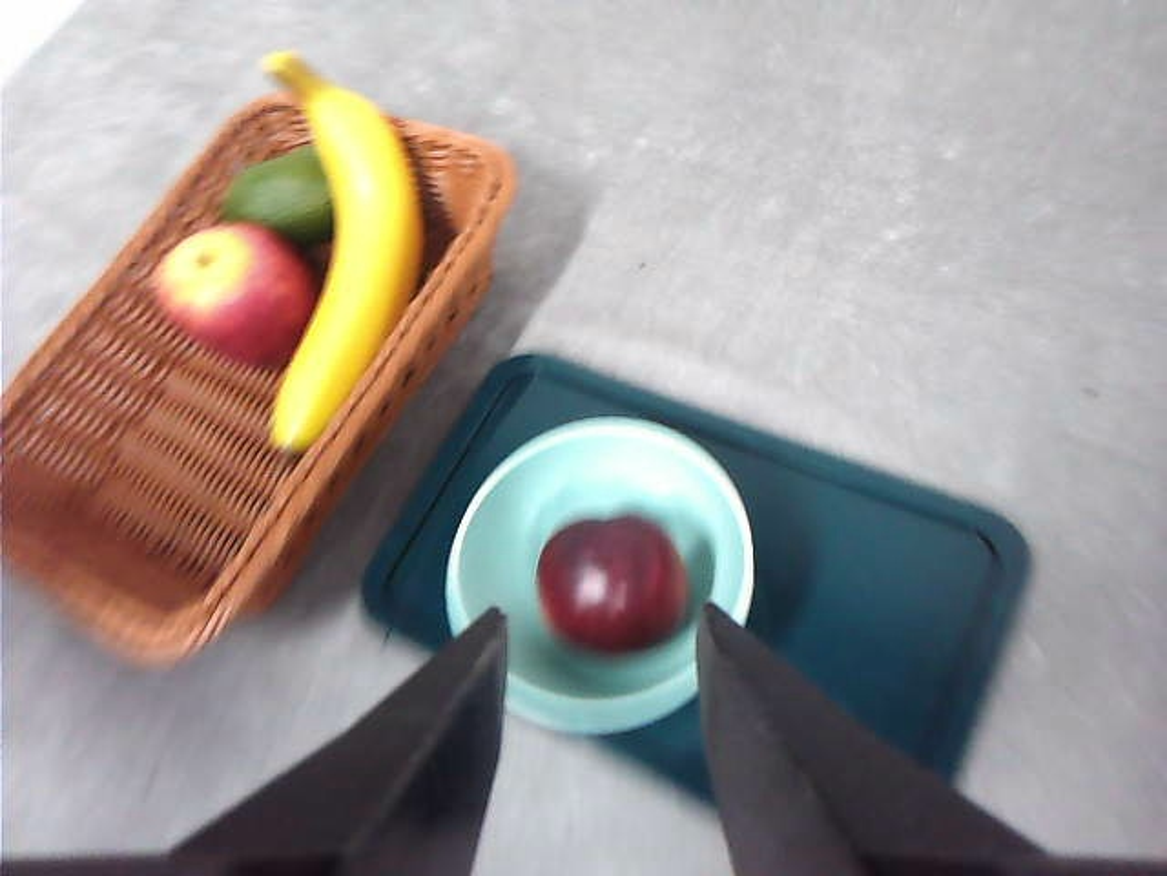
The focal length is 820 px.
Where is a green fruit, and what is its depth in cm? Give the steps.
Position in the image: (283, 192)
Edge pixels: (262, 163), (289, 240)
Size in pixels = √((289 − 262)² + (240 − 163)²) = 82 px
Real size ≈ 4.3 cm
Depth = focal length × real size / size in pixels = 820 × 4.3 / 82 = 43.0 cm
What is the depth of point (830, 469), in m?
0.37
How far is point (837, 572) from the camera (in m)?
0.35
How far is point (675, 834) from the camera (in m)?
0.33
